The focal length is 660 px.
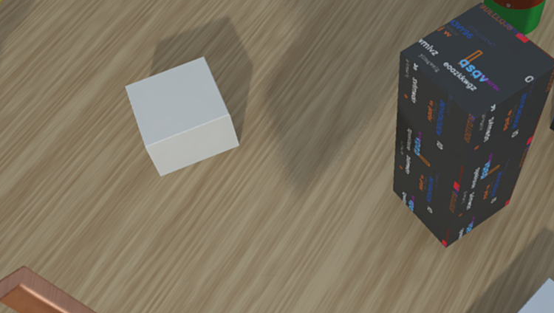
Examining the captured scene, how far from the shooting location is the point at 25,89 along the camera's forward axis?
0.738 m

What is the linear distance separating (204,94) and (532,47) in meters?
0.307

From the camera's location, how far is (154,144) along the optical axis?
0.610 m

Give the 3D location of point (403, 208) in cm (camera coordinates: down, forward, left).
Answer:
(4.7, 60.3, -11.5)

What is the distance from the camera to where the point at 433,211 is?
1.824 ft

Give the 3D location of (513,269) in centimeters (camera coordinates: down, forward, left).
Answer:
(9.5, 56.0, -19.9)

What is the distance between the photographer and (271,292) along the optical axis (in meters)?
0.575

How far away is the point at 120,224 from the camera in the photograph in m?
0.630

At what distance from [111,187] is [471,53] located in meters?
0.377

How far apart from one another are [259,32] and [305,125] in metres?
0.140

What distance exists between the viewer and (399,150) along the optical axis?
21.52 inches

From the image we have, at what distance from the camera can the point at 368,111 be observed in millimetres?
665

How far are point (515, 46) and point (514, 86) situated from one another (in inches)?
1.33

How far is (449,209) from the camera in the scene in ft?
1.719

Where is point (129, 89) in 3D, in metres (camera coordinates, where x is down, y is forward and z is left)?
(-0.066, 0.647, 0.145)

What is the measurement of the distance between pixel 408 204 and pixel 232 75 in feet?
0.789

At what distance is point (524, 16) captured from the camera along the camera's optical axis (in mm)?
668

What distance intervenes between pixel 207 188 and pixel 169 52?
188 millimetres
